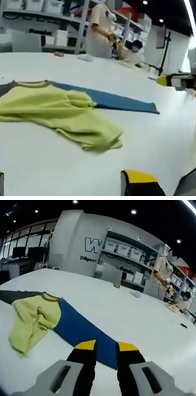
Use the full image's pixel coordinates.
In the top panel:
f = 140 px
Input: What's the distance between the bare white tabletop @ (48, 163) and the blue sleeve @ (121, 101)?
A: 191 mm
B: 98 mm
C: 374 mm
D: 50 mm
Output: C: 374 mm
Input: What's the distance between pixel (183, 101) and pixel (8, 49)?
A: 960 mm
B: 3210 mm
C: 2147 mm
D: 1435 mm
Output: C: 2147 mm
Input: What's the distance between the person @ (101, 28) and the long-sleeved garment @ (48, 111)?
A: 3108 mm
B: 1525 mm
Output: B: 1525 mm
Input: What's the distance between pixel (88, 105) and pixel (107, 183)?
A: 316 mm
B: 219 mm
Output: B: 219 mm
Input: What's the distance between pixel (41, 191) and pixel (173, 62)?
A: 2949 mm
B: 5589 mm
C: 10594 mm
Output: B: 5589 mm
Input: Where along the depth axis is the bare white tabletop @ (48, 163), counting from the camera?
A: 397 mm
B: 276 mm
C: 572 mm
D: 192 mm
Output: D: 192 mm
